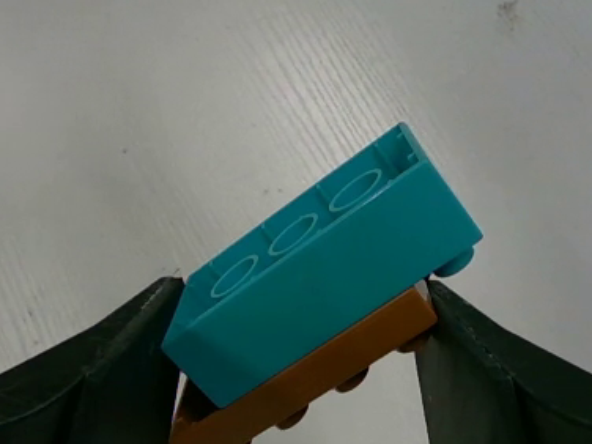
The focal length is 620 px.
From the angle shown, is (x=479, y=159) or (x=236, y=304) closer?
(x=236, y=304)

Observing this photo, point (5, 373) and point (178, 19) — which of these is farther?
point (178, 19)

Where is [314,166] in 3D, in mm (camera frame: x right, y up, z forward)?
(10, 31, 340)

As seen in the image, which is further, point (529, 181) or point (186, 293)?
point (529, 181)

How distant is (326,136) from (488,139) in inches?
3.51

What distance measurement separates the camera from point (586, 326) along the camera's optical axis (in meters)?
0.314

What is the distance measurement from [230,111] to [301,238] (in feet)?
0.784

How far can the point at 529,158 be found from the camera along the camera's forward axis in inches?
13.26

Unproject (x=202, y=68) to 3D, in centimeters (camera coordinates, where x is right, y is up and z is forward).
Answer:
(-5.4, 8.9, 35.6)

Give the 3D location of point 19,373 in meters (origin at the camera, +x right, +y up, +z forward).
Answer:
(-0.040, -0.022, 0.090)

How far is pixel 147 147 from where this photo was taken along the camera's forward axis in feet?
1.132

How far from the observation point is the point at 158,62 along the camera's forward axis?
1.173 ft

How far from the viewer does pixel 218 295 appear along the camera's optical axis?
127mm

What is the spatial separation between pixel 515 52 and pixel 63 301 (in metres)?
0.285

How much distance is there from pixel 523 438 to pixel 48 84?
1.142 ft

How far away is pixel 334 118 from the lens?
34.6cm

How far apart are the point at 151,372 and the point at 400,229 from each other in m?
0.054

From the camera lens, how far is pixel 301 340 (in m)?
0.122

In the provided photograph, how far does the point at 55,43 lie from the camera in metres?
0.363

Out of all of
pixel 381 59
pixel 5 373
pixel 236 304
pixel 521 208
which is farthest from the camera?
pixel 381 59

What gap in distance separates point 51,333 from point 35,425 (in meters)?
0.274

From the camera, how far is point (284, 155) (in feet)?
1.121

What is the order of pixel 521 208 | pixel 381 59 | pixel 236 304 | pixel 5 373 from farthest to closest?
pixel 381 59 → pixel 521 208 → pixel 236 304 → pixel 5 373
